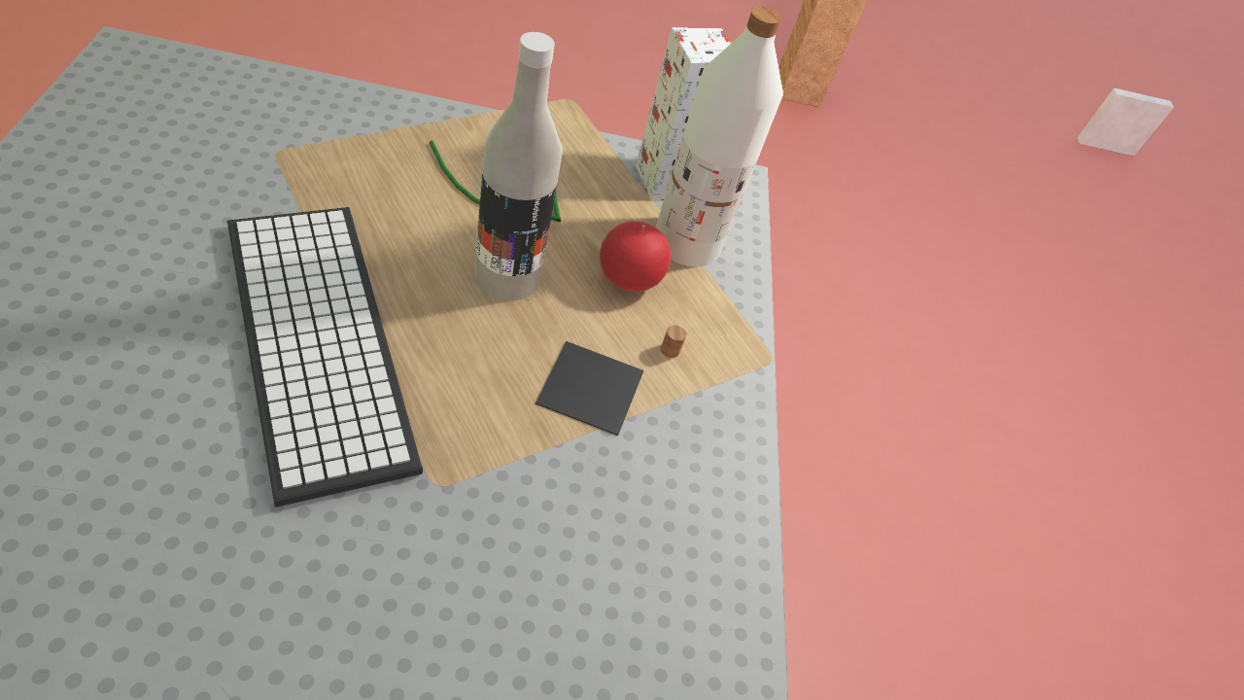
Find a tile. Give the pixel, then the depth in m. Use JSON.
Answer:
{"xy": [590, 388], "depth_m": 0.901}

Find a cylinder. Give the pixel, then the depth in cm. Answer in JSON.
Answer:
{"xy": [673, 341], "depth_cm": 93.0}

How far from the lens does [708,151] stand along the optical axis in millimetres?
920

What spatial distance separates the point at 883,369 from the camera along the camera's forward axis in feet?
6.888

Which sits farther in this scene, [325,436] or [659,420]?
[659,420]

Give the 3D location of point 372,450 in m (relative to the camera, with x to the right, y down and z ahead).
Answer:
(-0.231, 0.093, 0.793)

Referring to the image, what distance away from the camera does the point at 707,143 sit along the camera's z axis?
0.915 meters

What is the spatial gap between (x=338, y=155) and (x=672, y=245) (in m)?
0.425

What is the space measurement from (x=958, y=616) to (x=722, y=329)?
3.509 feet

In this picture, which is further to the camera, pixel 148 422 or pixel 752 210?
pixel 752 210

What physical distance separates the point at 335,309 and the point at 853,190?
1967 mm

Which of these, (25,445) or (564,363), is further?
(564,363)

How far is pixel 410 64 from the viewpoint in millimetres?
2500

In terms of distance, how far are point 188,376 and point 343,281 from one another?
180mm

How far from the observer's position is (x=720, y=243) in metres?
1.036

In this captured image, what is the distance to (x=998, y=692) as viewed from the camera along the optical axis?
64.16 inches

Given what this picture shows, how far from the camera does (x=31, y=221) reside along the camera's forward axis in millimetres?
901

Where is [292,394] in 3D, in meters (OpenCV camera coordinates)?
(-0.313, 0.042, 0.811)

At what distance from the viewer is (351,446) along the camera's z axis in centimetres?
78.9
